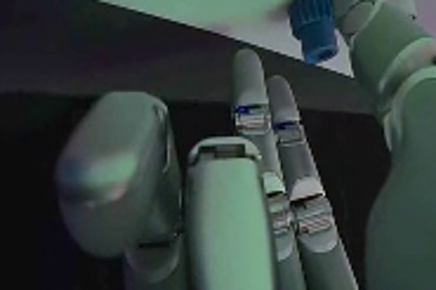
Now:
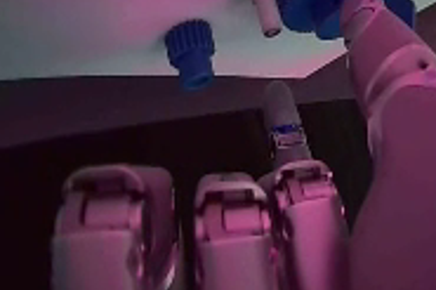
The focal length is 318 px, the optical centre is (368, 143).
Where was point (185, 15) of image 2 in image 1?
out of view
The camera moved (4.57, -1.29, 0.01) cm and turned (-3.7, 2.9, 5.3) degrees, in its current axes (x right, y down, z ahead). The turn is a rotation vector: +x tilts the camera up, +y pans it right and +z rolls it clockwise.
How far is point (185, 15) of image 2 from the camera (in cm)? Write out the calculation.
Match in image 1: out of view, so can't triangulate
Depth: about 11.4 cm
